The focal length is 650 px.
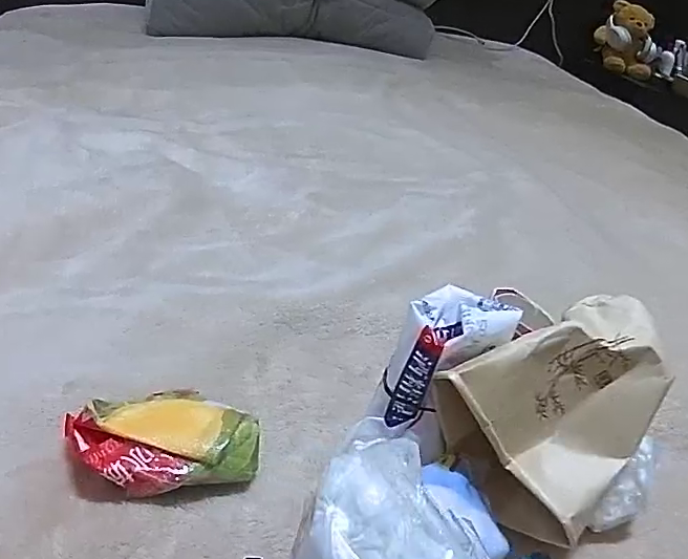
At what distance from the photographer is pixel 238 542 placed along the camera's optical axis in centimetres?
20.2

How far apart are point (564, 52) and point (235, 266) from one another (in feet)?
6.132

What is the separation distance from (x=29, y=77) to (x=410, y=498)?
0.875 metres

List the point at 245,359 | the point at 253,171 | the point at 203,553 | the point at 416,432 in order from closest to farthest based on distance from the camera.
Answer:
the point at 203,553 < the point at 416,432 < the point at 245,359 < the point at 253,171

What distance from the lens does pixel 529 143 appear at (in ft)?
2.501

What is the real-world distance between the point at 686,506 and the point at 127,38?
4.041ft

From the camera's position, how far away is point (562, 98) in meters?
1.180

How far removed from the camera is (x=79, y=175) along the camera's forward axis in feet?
1.510

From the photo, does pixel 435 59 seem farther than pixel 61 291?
Yes

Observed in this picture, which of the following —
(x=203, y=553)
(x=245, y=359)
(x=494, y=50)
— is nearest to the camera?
(x=203, y=553)

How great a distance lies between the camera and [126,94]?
723mm

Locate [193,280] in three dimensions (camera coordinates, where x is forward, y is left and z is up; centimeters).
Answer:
(33.9, 8.0, 0.1)

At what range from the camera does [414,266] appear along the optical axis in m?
0.383

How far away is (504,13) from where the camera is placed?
1.808 metres

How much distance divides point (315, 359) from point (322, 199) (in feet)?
0.635

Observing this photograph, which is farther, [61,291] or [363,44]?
[363,44]

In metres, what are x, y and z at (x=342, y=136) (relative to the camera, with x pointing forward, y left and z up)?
(0.635, 0.003, 0.142)

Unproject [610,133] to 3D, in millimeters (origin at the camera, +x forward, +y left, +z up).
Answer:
(959, -415, 248)

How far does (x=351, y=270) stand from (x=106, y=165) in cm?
24.2

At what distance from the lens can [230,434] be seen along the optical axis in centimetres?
22.2

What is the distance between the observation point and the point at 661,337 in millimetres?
377

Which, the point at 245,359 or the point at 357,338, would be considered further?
the point at 357,338

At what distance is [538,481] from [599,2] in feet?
6.709
